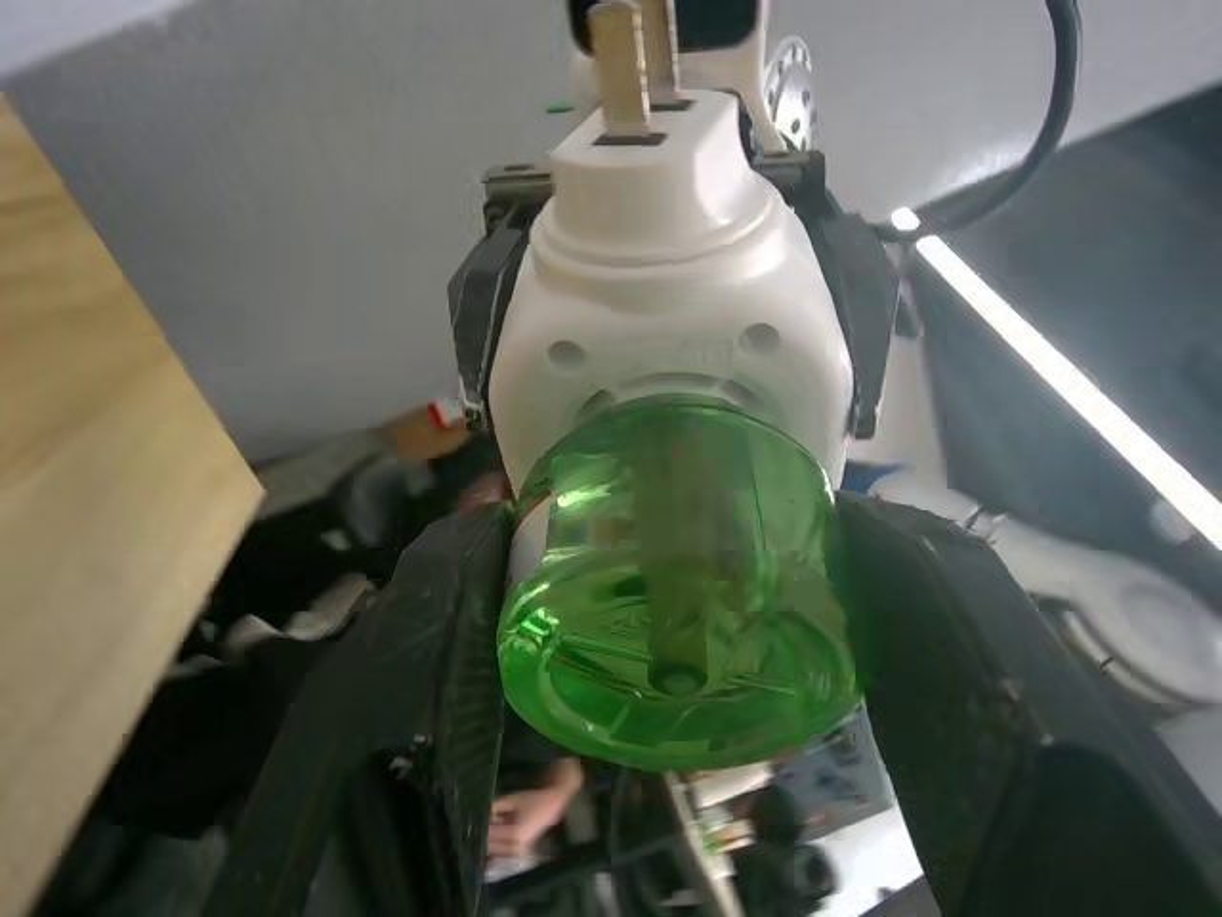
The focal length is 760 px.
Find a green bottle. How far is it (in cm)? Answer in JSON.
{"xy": [673, 639], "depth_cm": 8.1}
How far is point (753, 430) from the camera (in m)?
0.092
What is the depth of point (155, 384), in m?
0.425
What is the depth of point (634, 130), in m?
0.104
